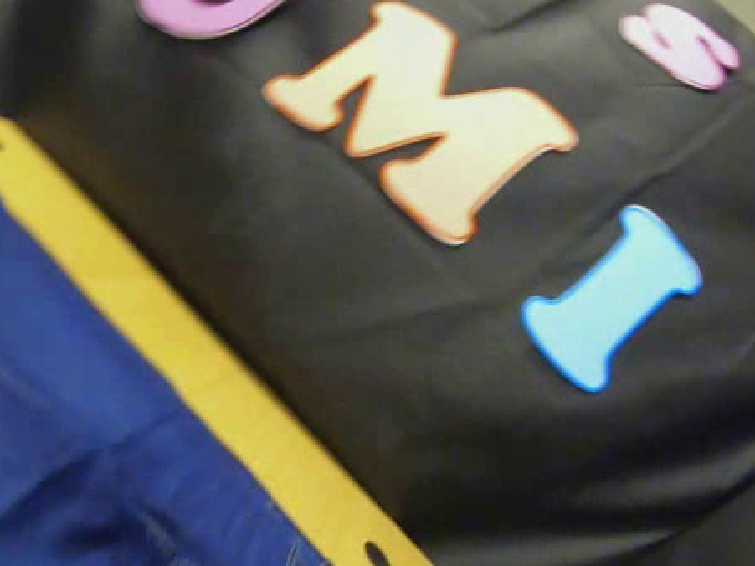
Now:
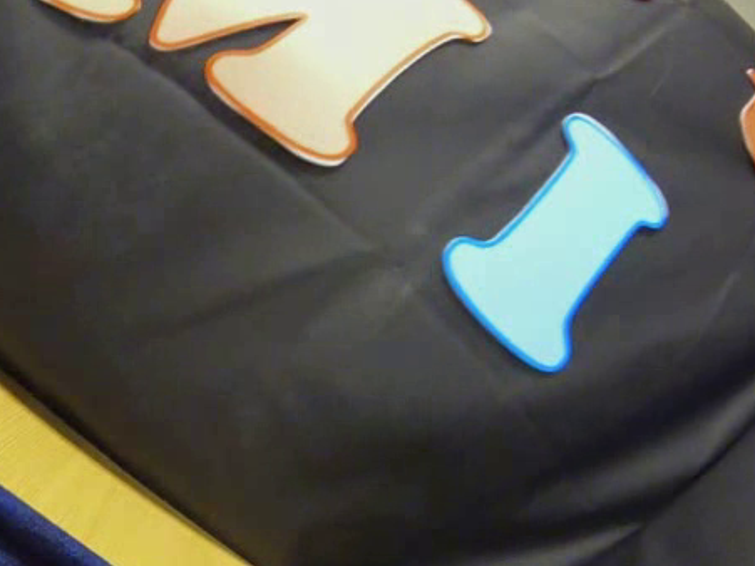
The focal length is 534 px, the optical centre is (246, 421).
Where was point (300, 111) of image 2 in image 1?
[440, 206]
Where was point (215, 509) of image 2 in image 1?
[359, 462]
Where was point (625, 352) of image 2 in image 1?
[653, 384]
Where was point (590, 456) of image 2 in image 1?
[624, 458]
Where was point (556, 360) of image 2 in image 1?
[597, 384]
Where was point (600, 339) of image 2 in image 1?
[632, 372]
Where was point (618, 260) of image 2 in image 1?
[653, 317]
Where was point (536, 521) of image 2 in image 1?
[584, 506]
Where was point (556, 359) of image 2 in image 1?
[597, 383]
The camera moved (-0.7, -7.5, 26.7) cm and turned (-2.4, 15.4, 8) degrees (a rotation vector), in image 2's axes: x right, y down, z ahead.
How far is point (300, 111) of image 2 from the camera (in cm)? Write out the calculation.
Same point in image 1: (440, 206)
Lens distortion: too large to triangulate
Depth ≈ 32.5 cm
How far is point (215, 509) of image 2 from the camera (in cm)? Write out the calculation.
Same point in image 1: (359, 462)
Lens distortion: too large to triangulate
Depth ≈ 52.8 cm
